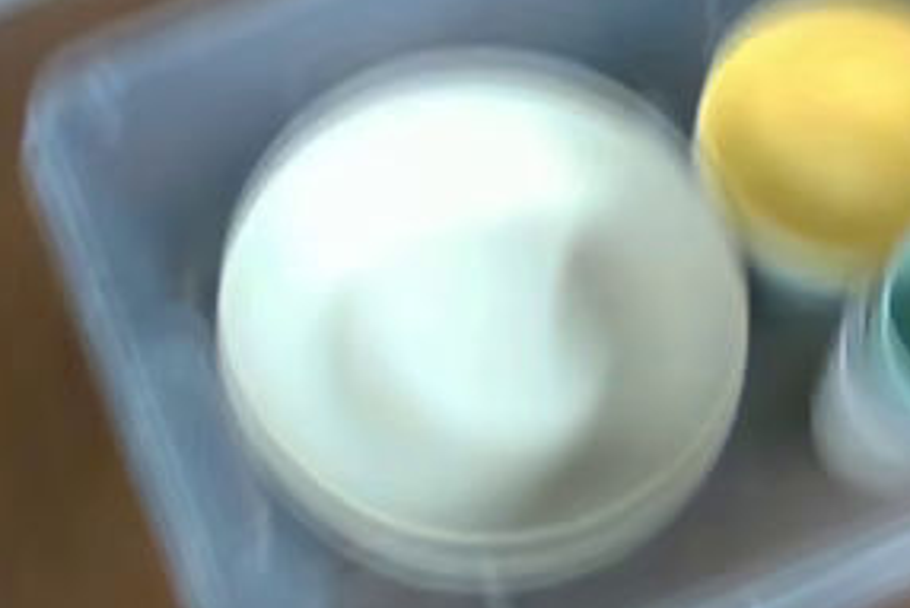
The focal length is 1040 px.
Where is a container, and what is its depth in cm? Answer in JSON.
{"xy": [141, 434], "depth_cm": 33.5}
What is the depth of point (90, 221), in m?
0.380
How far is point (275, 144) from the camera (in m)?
0.442
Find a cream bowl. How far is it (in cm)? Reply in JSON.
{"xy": [485, 307], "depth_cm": 44.7}
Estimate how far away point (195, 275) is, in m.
0.484
